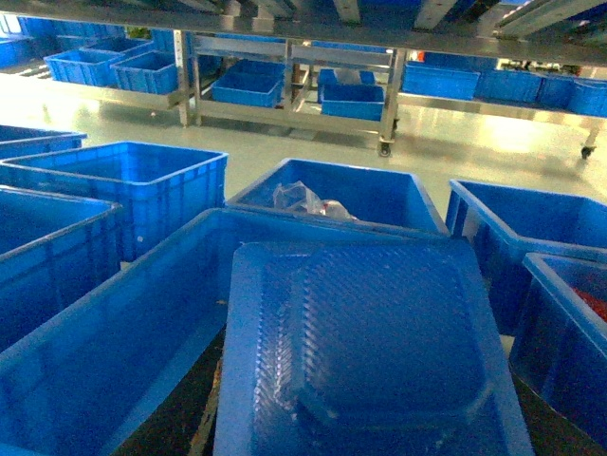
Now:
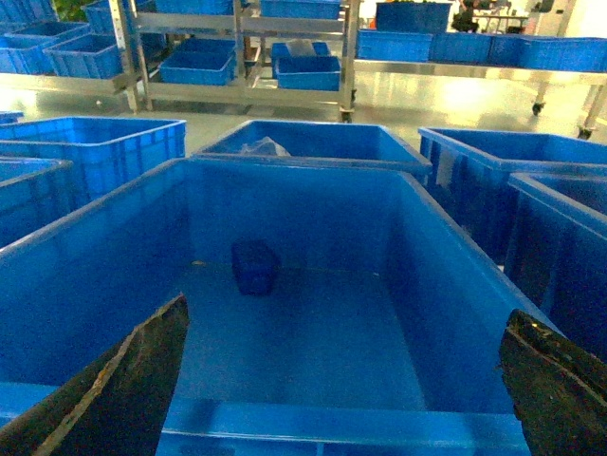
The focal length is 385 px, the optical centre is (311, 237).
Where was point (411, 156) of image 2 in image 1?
[433, 224]
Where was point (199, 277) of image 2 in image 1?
[221, 320]
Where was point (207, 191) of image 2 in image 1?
[236, 241]
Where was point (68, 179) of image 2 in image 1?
[117, 220]
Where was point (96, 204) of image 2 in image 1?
[136, 266]
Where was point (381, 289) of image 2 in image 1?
hidden
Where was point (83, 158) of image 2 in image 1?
[132, 195]
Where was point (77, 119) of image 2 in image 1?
[131, 144]
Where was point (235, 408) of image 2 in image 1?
out of view
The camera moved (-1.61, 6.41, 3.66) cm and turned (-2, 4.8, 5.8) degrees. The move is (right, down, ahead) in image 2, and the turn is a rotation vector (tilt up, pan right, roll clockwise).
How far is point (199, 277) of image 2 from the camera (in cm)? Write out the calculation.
In image 1: (221, 320)
Lens distortion: small
Corrected for the turn = (221, 320) rotated by (2, -4.8, -5.8) degrees = (195, 318)
Parallax in y = 318 - 277 = 41 px
Pixels from centre = 318 - 237 = 81 px
Depth = (focal length · move down - pixels from centre · move ahead) / parallax = (385 · 6.41 - 81 · 3.66) / 41 = (2467.85 - 296.46) / 41 = 2171.39 / 41 = 53.0 cm
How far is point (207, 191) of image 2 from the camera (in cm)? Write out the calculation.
In image 1: (236, 241)
Lens distortion: small
Corrected for the turn = (236, 241) rotated by (2, -4.8, -5.8) degrees = (202, 237)
Parallax in y = 237 - 191 = 46 px
Pixels from centre = 237 - 237 = 0 px
Depth = (focal length · move down - pixels from centre · move ahead) / parallax = (385 · 6.41 - 0 · 3.66) / 46 = (2467.85 - 0) / 46 = 2467.85 / 46 = 53.6 cm
